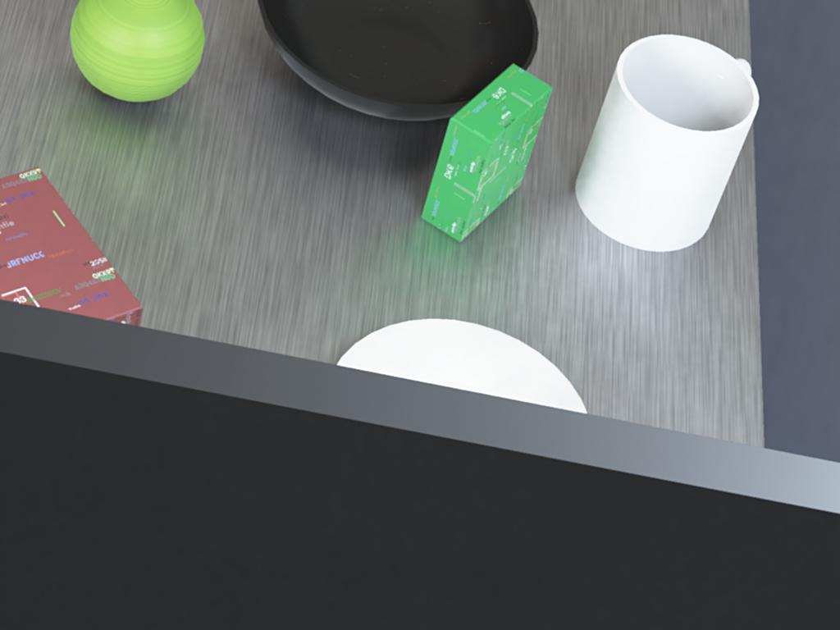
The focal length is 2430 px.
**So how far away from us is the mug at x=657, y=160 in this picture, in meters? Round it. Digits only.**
1.4

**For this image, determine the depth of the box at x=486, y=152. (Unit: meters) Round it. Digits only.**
1.4

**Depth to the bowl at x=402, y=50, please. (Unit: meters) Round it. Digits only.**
1.6

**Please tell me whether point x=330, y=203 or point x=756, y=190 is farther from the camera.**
point x=756, y=190

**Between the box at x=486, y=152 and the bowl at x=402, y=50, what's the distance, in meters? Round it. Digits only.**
0.2

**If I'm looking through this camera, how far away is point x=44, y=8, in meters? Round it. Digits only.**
1.5

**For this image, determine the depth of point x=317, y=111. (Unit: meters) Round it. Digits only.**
1.5

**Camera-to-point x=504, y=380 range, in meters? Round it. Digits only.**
1.4

